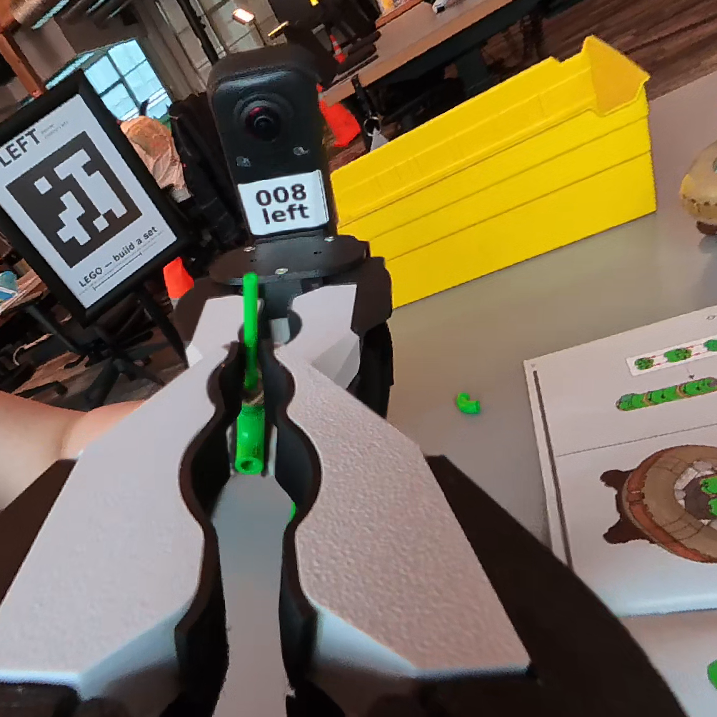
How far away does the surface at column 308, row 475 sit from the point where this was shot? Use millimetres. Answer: about 95 millimetres
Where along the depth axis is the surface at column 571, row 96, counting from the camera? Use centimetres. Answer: about 64 centimetres
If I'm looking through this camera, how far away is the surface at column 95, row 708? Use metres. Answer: about 0.05 metres
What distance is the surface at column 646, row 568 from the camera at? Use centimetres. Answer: about 25 centimetres
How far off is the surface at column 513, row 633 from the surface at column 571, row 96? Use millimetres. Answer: about 664 millimetres
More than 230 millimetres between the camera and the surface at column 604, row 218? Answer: yes
